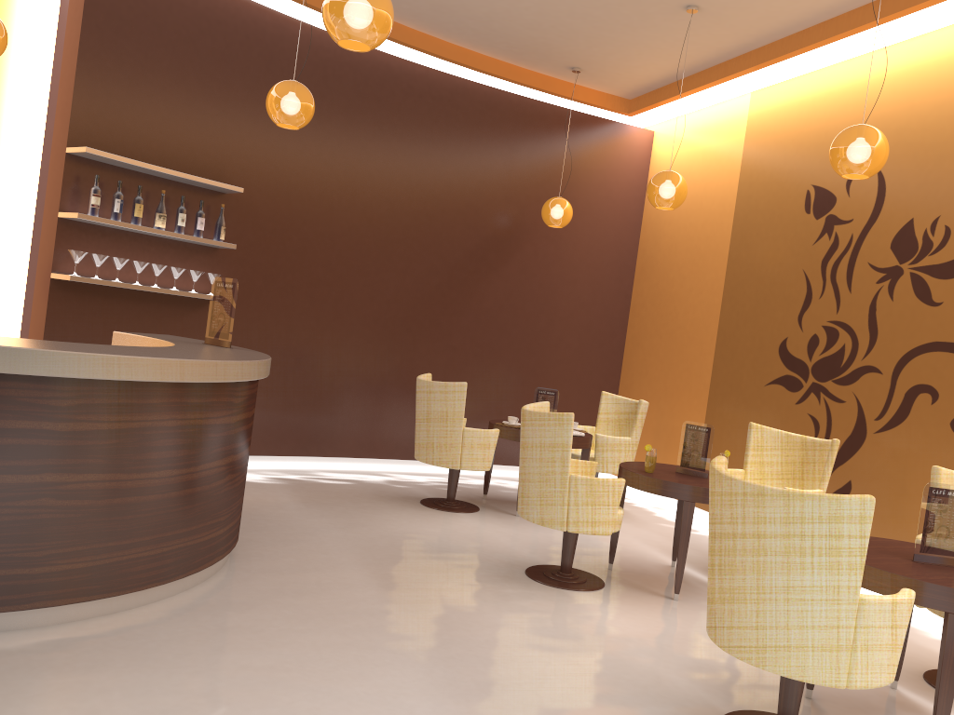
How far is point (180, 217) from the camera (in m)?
6.232
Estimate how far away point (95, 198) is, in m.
5.699
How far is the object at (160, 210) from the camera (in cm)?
615.2
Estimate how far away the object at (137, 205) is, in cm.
600.2
